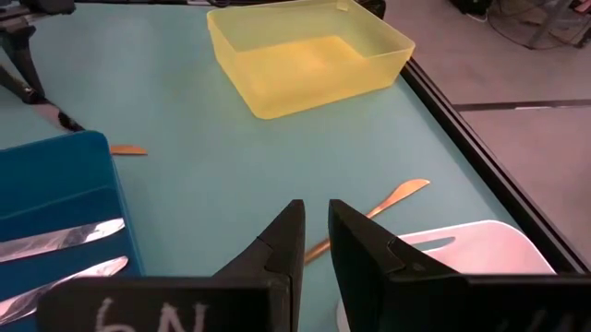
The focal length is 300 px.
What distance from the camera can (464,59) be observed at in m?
2.333

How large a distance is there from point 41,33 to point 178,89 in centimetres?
25.8

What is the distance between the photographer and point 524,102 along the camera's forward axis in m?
2.007

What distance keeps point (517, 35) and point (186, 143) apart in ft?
11.177

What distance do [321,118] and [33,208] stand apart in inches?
12.50

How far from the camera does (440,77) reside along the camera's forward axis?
2.121 meters

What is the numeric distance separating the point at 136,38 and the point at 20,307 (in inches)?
15.76

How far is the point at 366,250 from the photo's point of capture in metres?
0.071

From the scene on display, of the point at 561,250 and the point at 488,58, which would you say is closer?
the point at 561,250

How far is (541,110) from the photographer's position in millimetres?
1970

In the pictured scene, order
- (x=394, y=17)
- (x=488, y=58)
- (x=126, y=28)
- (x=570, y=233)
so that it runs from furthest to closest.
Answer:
(x=394, y=17) > (x=488, y=58) > (x=570, y=233) > (x=126, y=28)

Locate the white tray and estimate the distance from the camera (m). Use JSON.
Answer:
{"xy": [480, 249], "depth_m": 0.232}

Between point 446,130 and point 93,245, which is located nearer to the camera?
point 93,245

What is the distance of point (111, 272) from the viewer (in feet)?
0.790

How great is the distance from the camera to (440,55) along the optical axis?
2329mm

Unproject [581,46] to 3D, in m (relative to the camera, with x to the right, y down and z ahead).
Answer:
(2.595, -1.053, 2.687)

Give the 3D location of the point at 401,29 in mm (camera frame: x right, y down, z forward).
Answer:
(929, -1160, 2575)

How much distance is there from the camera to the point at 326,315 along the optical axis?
242 mm
